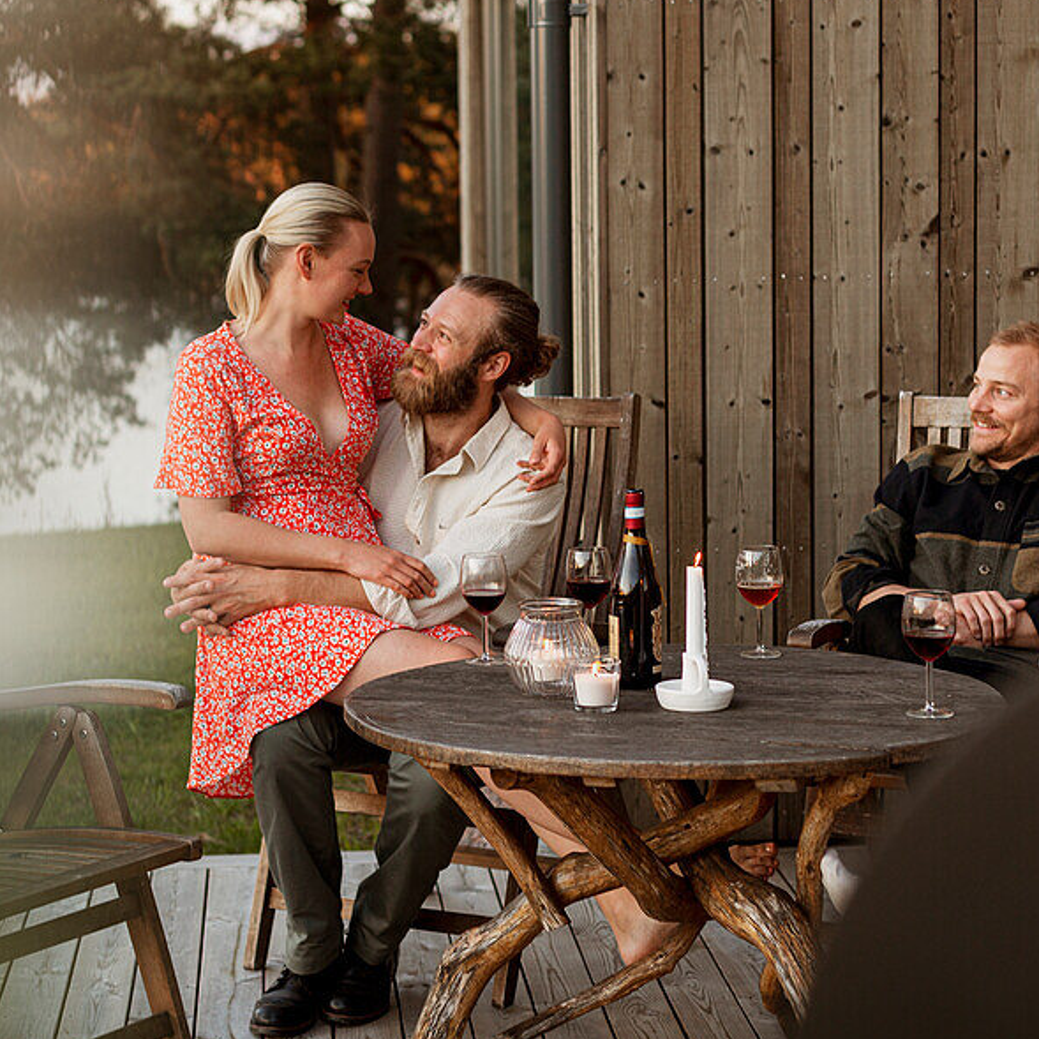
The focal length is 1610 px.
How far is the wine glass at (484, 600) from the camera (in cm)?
240.0
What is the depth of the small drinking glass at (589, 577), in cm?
233.6
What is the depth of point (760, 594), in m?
2.467
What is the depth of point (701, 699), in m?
2.129
